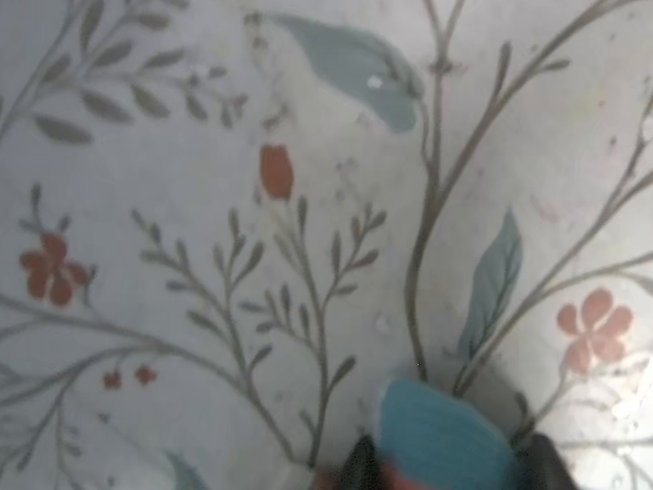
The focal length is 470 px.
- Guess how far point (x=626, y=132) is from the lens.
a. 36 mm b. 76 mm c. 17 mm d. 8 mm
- b
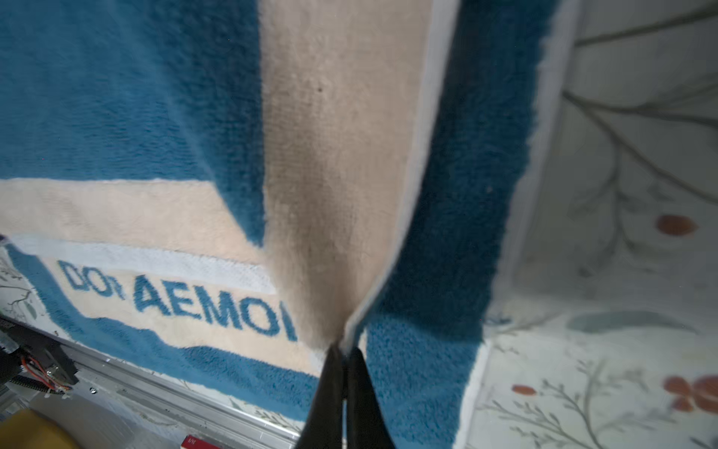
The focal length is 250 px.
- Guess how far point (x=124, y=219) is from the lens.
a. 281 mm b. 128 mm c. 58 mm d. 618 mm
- b
